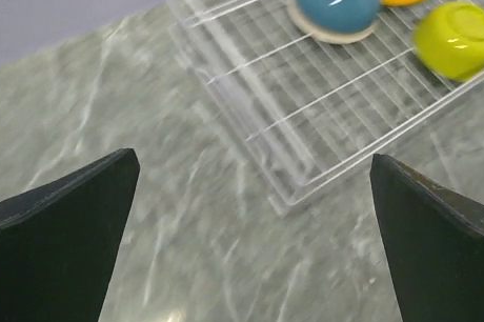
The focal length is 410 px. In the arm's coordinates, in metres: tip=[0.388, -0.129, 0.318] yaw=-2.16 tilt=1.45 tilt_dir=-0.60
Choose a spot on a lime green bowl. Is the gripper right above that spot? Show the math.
Lime green bowl: pixel (458, 38)
Spot straight below the gripper: (224, 293)
Error right in the image ≈ 0.261 m
Error up in the image ≈ 0.283 m
Image right, in the arm's axes = (cos(yaw), sin(yaw)) = (cos(-2.16), sin(-2.16)) = (-0.556, -0.831)
Image up, in the arm's axes = (-sin(yaw), cos(yaw)) = (0.831, -0.556)
Move = error right × image right + error up × image up = 0.261 × (-0.556, -0.831) + 0.283 × (0.831, -0.556) = (0.090, -0.374) m
New position = tip + move = (0.388, -0.129) + (0.090, -0.374) = (0.478, -0.503) m
Distance to move = √(0.090² + (-0.374)²) = 0.385 m
Lined up (within 0.02 m)? 0.385 ≥ 0.02, so no
